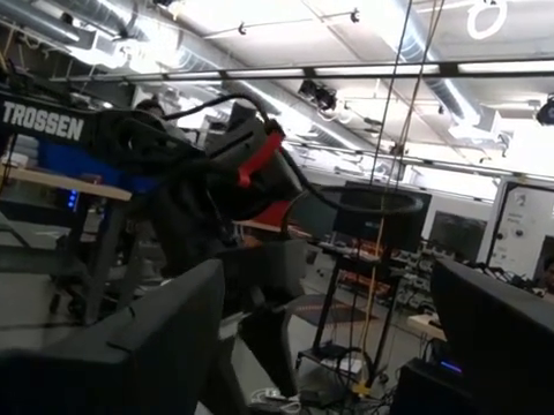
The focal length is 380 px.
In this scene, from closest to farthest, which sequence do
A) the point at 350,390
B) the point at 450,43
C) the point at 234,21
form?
1. the point at 350,390
2. the point at 450,43
3. the point at 234,21

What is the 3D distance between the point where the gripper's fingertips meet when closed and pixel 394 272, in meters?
2.586

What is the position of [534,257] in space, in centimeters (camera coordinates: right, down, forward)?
(239.7, 46.7, 336.2)

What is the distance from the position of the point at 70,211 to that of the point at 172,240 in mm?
2929

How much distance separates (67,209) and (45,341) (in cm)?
98.0

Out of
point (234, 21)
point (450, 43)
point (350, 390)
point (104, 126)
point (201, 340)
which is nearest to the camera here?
point (201, 340)

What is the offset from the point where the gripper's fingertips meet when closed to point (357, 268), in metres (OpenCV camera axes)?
(0.577, 0.426, 2.627)

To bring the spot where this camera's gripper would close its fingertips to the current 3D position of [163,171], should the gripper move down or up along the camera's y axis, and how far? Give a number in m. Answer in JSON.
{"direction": "up", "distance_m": 0.050}

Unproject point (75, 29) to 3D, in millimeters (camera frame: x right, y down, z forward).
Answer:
(-2364, -2097, 4493)

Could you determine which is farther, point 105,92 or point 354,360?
point 105,92

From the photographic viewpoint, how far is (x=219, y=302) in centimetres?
10.2

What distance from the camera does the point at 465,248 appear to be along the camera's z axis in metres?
4.801

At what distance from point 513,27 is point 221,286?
3.677 m

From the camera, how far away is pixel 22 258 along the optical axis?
102.91 inches

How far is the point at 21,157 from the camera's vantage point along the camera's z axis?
2.202m

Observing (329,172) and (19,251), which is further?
(329,172)

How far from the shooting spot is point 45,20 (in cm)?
429.0

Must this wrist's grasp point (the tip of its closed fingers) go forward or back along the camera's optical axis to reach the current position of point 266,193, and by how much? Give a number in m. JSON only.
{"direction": "forward", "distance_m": 0.205}

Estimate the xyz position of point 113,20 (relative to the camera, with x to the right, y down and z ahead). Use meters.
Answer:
(-1.756, -2.022, 4.107)

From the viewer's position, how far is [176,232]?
305 millimetres

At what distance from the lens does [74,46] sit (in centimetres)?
456.0

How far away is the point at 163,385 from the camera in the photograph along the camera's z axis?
0.230ft

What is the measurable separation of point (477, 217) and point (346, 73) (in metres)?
2.985

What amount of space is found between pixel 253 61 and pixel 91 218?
297.4 cm

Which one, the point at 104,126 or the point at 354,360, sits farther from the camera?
the point at 354,360

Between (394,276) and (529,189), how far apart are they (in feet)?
6.709

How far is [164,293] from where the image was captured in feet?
0.265
